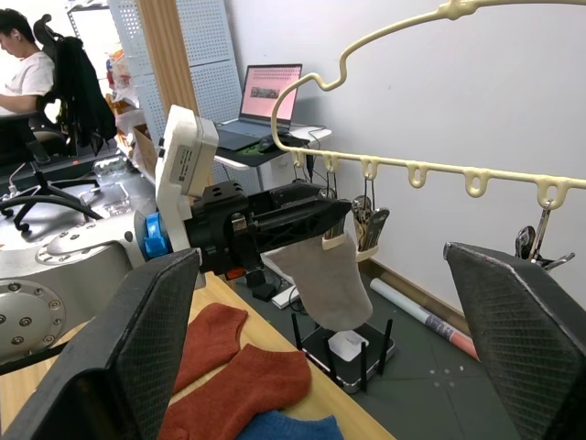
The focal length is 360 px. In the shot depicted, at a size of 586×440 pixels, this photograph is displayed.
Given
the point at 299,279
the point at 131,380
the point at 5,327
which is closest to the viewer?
the point at 131,380

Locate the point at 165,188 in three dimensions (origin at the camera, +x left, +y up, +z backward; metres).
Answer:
(0.075, 0.016, -0.208)

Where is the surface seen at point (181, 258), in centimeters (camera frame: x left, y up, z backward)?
(2.9, -1.1, -9.2)

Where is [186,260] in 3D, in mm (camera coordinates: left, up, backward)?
(28, -12, -94)

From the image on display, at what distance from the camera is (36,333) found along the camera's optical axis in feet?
0.67

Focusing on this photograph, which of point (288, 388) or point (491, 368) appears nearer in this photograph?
point (491, 368)

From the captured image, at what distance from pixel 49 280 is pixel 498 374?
225mm

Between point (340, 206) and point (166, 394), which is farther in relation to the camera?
point (340, 206)

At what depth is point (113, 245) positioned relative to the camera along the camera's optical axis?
222 mm

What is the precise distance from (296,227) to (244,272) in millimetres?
48

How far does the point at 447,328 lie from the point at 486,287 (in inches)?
47.59

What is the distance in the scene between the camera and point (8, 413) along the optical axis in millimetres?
375

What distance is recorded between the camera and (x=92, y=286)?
0.22m

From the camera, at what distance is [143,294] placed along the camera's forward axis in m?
0.07

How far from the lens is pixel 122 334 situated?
62 mm

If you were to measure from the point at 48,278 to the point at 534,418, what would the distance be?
23.2 cm

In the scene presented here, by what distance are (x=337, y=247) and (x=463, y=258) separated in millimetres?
197

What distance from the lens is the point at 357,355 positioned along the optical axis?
3.411 ft

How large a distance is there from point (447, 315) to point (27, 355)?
1.22 meters

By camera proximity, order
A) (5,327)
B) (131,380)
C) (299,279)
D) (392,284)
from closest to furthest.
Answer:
1. (131,380)
2. (5,327)
3. (299,279)
4. (392,284)

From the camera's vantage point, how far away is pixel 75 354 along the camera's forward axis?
0.06 meters

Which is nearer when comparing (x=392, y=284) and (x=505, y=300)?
(x=505, y=300)

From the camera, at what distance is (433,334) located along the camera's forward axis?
3.903 feet
